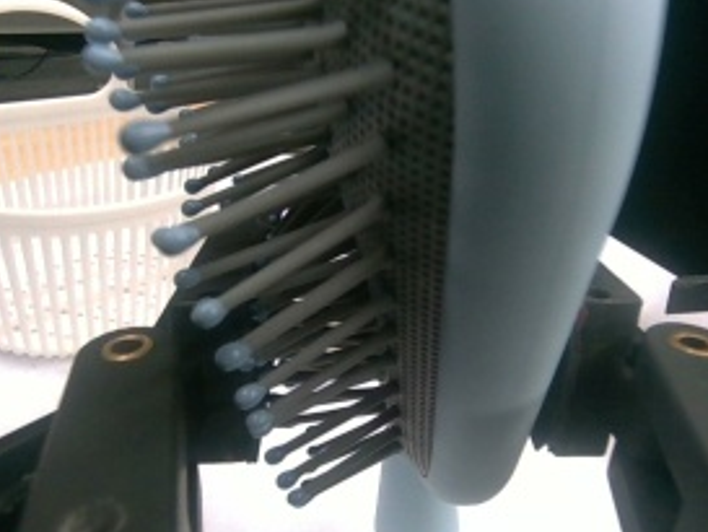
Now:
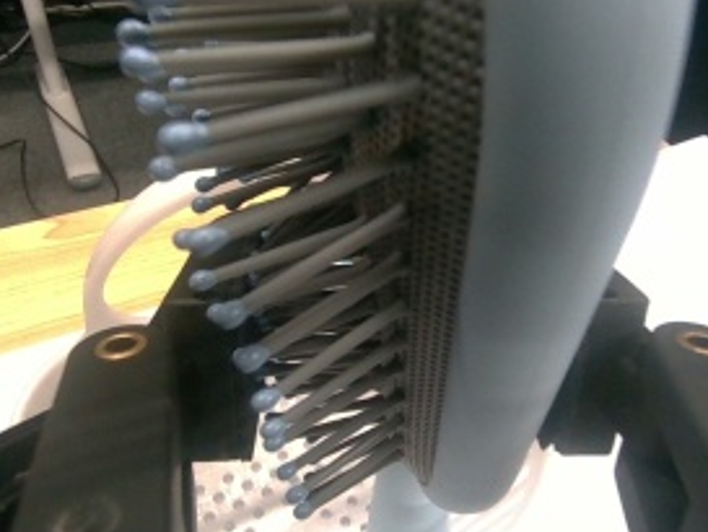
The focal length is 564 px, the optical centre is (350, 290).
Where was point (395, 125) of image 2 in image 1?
on the gripper
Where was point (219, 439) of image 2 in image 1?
on the gripper
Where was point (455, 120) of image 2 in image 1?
on the gripper
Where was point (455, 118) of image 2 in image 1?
on the gripper
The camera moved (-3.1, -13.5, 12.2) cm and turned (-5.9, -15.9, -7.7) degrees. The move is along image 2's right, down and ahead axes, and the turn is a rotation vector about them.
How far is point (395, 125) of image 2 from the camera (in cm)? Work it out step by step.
Same point in image 1: it moves with the camera, so can't triangulate
Depth ≈ 6.3 cm
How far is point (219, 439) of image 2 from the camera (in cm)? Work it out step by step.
Same point in image 1: it moves with the camera, so can't triangulate
Depth ≈ 8.5 cm
